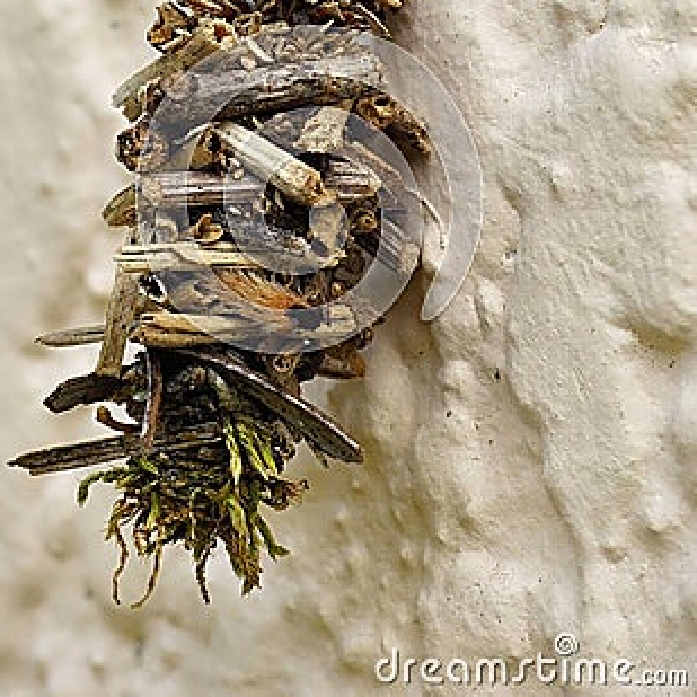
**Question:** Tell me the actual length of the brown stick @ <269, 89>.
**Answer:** Approximately 11 mm.

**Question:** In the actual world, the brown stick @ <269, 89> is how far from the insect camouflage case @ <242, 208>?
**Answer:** Approximately 6 mm.

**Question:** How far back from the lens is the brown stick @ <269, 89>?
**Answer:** Approximately 128 mm.

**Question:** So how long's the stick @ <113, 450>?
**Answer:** Approximately 11 mm.

